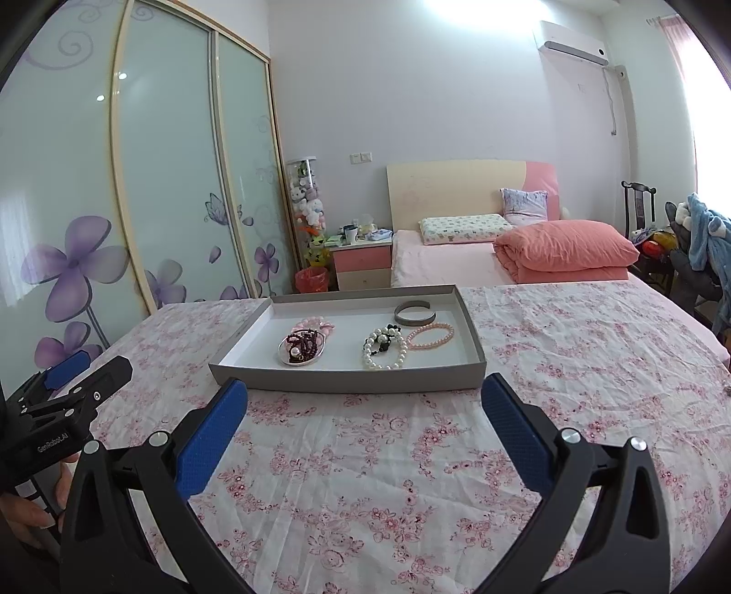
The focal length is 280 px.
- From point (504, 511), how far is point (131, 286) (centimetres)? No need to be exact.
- ~119cm
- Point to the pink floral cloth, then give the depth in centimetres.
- (571, 347), 29cm
